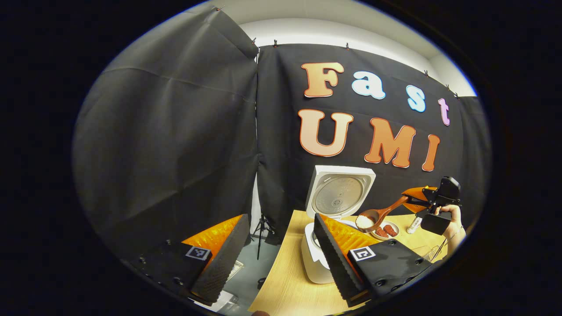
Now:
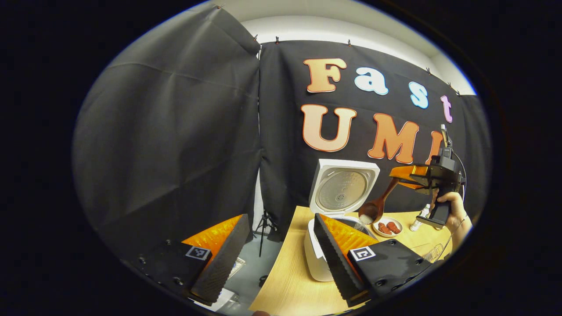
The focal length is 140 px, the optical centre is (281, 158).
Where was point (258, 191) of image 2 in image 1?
[255, 195]
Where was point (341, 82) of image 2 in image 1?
[338, 87]
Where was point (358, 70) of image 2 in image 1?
[355, 74]
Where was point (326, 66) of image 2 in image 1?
[324, 70]
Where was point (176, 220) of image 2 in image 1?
[175, 224]
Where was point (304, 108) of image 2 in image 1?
[301, 113]
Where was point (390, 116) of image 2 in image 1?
[387, 120]
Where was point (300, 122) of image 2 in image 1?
[297, 127]
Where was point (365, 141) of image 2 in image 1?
[362, 146]
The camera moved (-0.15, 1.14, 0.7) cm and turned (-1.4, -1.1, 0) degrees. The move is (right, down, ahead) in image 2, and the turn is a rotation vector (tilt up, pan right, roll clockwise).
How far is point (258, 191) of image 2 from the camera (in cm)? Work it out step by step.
Match in image 1: (255, 195)
Lens distortion: too large to triangulate
Depth ≈ 103.0 cm
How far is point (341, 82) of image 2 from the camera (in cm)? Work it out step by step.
Match in image 1: (338, 87)
Lens distortion: too large to triangulate
Depth ≈ 68.8 cm
